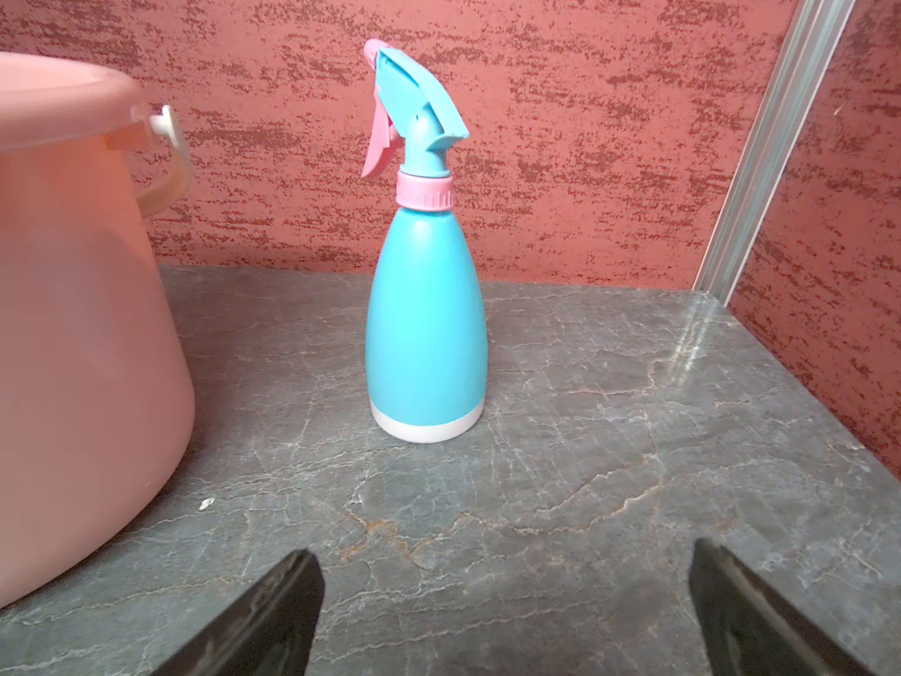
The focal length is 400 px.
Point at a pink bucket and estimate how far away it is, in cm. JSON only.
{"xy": [36, 305], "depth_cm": 13.4}
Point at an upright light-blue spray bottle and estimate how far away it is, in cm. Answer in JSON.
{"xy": [427, 318], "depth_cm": 22.4}
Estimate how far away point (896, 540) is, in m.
0.240
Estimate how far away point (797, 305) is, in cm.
40.3
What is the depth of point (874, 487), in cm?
27.1
